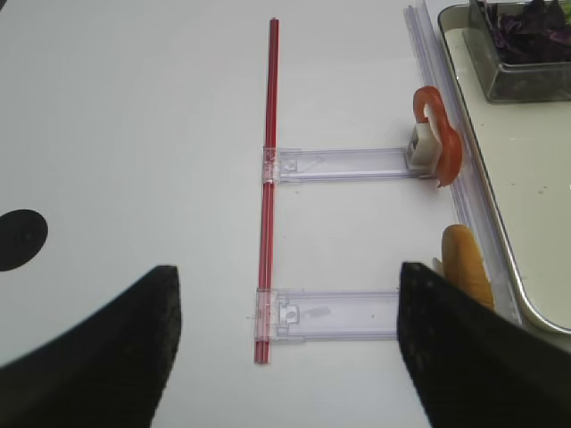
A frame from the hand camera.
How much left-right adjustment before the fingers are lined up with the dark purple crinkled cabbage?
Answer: 249 mm right.
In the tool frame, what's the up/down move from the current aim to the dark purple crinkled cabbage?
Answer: 56 mm up.
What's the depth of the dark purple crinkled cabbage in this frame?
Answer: ~442 mm.
